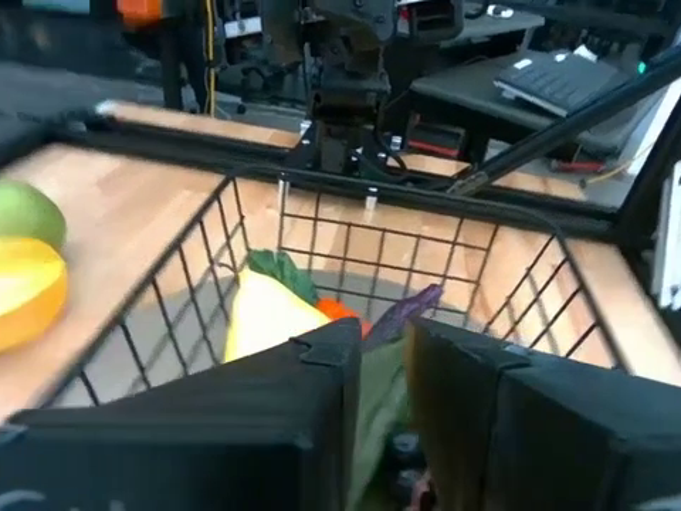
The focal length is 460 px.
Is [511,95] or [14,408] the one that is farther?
[511,95]

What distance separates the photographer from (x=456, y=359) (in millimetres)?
80

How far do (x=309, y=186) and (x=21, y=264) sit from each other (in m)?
0.326

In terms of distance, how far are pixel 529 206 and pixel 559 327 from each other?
217 millimetres

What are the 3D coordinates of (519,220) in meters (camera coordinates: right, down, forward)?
(0.223, -0.043, 0.570)

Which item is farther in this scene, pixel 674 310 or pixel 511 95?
pixel 511 95

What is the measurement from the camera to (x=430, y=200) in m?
0.570

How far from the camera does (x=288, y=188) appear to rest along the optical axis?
59.7cm

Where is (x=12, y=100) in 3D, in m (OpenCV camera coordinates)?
(-2.086, -0.987, 2.906)

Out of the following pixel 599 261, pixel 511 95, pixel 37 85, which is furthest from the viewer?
pixel 37 85

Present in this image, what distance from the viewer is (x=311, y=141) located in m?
0.575

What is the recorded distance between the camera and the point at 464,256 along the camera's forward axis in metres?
0.517

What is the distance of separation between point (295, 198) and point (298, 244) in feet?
0.336

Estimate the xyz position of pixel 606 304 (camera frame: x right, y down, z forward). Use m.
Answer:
(0.273, 0.050, 0.466)

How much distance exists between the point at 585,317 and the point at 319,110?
1.150ft

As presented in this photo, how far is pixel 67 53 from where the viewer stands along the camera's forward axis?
10.028 feet

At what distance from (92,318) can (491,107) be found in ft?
2.231

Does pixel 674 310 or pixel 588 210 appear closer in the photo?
pixel 674 310

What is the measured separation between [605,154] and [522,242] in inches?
11.21

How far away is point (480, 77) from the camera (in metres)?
0.901

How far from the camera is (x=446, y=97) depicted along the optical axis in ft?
2.708

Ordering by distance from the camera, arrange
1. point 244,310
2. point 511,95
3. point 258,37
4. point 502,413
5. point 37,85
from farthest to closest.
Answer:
point 37,85
point 511,95
point 258,37
point 244,310
point 502,413

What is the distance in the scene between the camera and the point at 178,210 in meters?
0.523
